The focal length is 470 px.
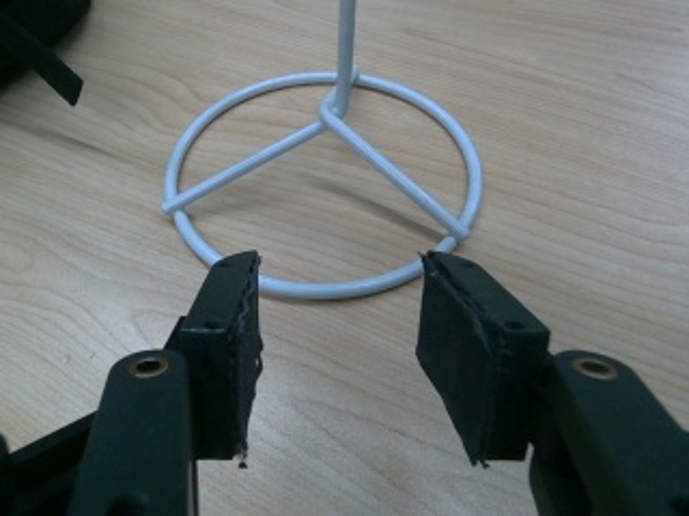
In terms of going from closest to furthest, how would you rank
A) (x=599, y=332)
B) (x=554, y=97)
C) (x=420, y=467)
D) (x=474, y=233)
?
(x=420, y=467) → (x=599, y=332) → (x=474, y=233) → (x=554, y=97)

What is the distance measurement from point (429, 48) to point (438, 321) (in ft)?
0.70

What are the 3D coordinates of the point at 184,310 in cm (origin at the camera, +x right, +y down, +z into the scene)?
(-5.8, 1.9, 16.5)

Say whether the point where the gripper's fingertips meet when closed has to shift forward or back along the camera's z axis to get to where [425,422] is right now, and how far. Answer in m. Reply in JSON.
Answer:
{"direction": "forward", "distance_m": 0.032}

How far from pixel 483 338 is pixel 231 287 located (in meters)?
0.04

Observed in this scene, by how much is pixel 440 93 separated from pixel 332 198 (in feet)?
0.29

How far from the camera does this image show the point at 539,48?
26.4cm

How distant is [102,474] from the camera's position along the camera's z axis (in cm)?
4.8

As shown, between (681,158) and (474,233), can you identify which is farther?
(681,158)

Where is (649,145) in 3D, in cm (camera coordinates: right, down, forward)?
(13.4, -5.0, 21.9)

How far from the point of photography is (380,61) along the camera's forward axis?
10.14 inches

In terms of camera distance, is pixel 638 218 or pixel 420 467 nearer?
pixel 420 467

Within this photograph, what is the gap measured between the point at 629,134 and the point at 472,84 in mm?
74

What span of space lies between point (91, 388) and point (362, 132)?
0.16 m

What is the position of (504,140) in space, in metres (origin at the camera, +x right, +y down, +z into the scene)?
(0.072, -0.053, 0.219)

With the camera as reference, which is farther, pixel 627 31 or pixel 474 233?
pixel 627 31

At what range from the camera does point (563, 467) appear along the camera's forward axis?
0.07m

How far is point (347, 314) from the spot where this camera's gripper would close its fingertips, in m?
0.05

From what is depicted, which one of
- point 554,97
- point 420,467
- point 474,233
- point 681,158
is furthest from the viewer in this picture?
point 554,97

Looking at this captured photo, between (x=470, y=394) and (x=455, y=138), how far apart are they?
6.19 inches

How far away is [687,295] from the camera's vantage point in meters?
0.17

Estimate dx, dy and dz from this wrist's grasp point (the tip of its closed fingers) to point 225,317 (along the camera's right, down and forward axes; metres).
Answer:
(-0.017, 0.003, -0.039)

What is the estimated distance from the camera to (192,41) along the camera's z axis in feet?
0.89

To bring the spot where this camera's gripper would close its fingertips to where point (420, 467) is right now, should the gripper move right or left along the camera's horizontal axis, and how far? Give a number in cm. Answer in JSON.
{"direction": "right", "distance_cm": 2.4}

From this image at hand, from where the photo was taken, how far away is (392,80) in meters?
0.25

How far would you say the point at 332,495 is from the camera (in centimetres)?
13.2

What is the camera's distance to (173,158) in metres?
0.20
